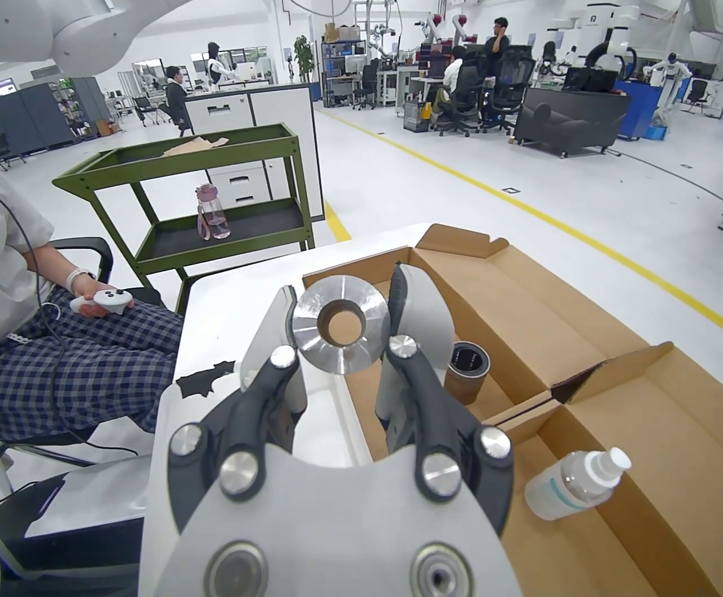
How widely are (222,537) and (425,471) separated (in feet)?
0.14

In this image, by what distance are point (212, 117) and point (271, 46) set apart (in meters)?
5.73

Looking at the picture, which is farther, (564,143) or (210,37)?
(210,37)

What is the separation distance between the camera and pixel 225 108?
1480 millimetres

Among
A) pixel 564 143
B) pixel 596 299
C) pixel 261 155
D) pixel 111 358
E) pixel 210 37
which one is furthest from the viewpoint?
pixel 210 37

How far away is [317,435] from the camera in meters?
0.34

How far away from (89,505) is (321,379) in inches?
22.44

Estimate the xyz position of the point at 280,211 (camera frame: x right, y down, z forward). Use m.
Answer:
(-0.327, -0.365, 1.258)

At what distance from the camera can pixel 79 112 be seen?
4.47 metres

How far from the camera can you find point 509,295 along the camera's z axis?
45.0cm

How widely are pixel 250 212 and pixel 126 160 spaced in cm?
47.4

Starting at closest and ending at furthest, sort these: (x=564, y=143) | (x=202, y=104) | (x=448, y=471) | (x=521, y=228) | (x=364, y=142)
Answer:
(x=448, y=471) < (x=202, y=104) < (x=521, y=228) < (x=564, y=143) < (x=364, y=142)

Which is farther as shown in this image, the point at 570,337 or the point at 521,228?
the point at 521,228

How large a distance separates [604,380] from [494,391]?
12.1 centimetres

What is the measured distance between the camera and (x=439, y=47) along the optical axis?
4.05 metres

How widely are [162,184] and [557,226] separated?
3.93 m

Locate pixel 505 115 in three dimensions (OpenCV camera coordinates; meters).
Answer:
(2.437, -2.739, 4.021)

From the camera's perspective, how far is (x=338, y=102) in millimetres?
5973

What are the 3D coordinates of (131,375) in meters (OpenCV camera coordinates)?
(-0.396, 0.155, 0.479)

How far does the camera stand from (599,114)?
2790 millimetres

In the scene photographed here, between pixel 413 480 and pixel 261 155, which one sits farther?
pixel 261 155

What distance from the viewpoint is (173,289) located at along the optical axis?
5.216 feet

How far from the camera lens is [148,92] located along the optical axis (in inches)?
202.83
